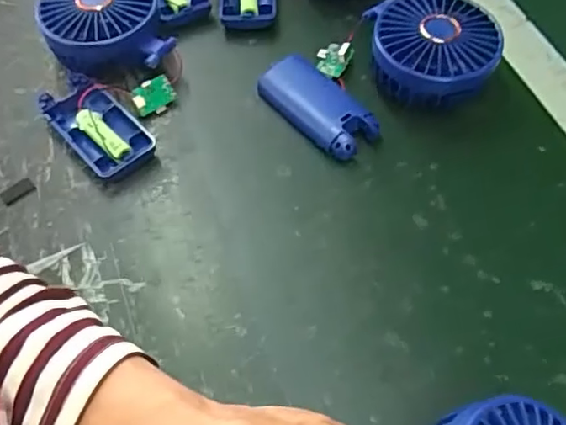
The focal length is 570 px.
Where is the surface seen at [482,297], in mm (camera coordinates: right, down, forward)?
(119, 51, 346)

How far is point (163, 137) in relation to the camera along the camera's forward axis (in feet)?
1.355

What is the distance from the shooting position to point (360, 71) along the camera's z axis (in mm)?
439

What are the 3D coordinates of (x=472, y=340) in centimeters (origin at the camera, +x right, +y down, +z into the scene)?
(10.9, 7.4, 33.2)

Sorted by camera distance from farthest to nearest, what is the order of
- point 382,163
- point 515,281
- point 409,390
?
point 382,163, point 515,281, point 409,390

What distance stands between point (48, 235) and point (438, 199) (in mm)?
256

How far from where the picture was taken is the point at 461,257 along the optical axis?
0.359 m

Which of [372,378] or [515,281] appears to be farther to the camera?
[515,281]

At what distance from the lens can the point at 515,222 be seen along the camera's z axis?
1.222 ft

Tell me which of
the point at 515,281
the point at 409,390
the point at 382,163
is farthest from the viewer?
the point at 382,163

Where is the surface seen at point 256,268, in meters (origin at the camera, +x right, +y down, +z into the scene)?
(-0.017, 0.035, 0.362)

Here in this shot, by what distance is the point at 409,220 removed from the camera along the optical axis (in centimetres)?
37.4

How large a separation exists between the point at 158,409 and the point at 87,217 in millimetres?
185

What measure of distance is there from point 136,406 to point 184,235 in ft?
0.521

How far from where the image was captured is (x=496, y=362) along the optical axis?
0.327 metres

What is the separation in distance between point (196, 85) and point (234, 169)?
0.087 meters

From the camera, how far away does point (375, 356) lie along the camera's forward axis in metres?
0.329

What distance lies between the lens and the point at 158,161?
15.82 inches

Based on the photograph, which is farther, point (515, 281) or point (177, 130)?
point (177, 130)

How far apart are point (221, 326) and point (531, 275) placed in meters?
0.191

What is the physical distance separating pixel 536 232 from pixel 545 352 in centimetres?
7.7

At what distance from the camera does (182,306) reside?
1.129 ft
